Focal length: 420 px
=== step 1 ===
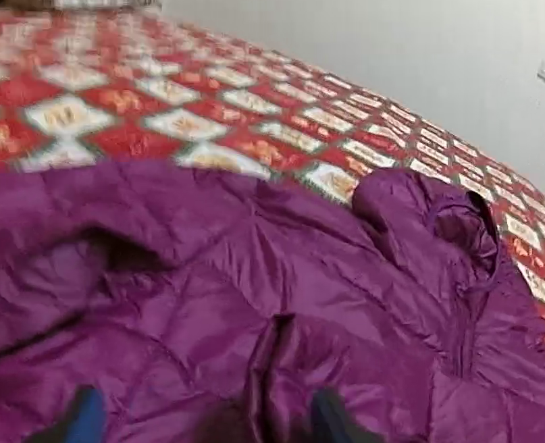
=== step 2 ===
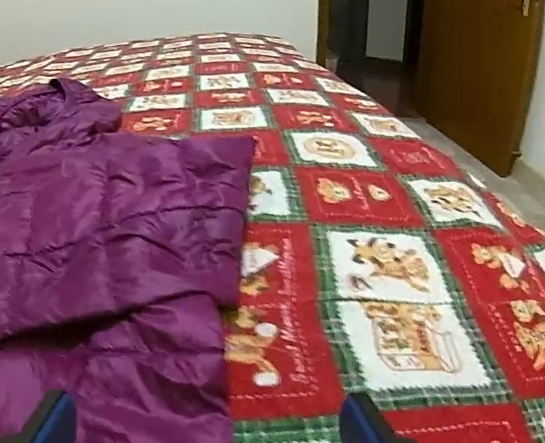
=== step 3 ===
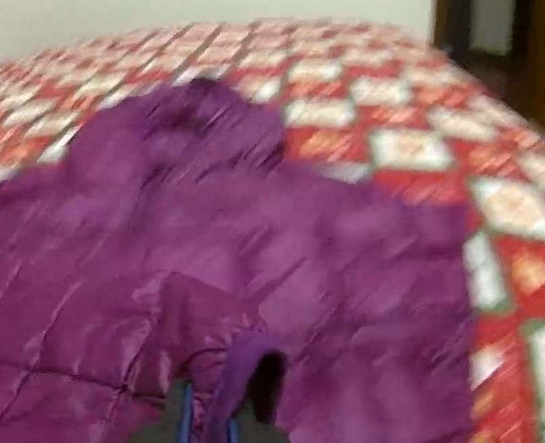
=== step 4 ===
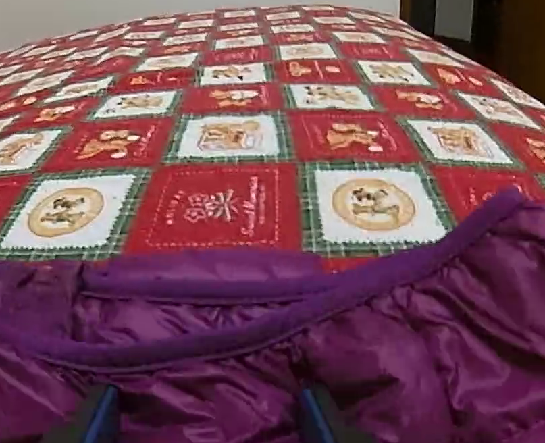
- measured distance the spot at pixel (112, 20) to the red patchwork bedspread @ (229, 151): 181 cm
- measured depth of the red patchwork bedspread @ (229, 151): 30 cm
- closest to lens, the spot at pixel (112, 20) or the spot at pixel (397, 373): The spot at pixel (397, 373)
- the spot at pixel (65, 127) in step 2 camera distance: 38 cm
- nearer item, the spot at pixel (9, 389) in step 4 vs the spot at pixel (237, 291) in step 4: The spot at pixel (9, 389) in step 4
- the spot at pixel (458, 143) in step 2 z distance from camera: 233 cm
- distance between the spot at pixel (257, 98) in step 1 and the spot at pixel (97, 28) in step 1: 51 cm
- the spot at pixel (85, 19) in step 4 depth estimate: 166 cm
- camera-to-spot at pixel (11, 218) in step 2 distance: 26 cm
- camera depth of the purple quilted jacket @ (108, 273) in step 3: 26 cm
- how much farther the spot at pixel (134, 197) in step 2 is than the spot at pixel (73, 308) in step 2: 8 cm
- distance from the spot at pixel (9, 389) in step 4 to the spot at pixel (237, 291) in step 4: 8 cm
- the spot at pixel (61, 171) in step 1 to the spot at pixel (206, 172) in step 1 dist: 12 cm
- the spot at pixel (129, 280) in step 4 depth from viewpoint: 13 cm
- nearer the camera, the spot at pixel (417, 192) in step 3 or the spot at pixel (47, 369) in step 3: The spot at pixel (47, 369) in step 3
